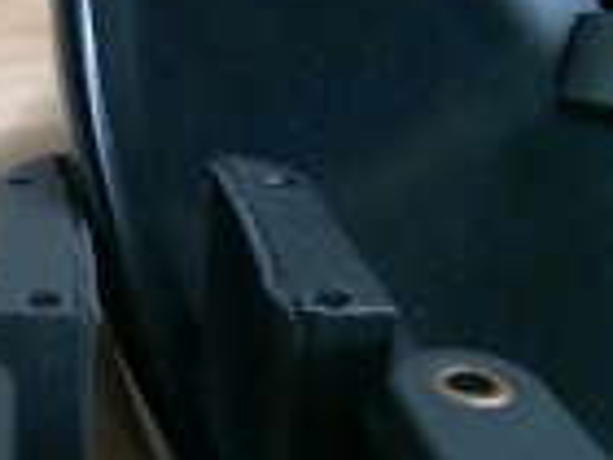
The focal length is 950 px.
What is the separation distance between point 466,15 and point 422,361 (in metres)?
0.172

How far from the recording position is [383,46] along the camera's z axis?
0.217m

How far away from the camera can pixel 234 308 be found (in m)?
0.093

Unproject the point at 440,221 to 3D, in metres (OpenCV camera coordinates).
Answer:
(0.026, -0.002, 0.210)

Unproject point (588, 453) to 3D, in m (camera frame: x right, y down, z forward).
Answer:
(0.018, 0.015, 0.072)

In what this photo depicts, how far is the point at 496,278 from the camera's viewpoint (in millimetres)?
214

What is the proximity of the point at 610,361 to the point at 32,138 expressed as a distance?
0.139 metres

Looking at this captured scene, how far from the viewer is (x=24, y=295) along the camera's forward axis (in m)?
0.077

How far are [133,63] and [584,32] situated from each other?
141mm

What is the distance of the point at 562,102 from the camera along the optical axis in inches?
9.77

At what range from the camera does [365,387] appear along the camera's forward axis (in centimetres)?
8.1

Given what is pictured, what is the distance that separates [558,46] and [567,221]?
4.7 cm

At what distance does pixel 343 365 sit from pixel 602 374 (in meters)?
0.153

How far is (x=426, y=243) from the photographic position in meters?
0.205

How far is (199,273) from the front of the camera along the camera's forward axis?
12.4 cm

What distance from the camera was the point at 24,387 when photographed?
76mm

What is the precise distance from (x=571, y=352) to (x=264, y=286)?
0.481 ft

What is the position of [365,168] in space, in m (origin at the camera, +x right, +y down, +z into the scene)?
(0.011, -0.012, 0.200)
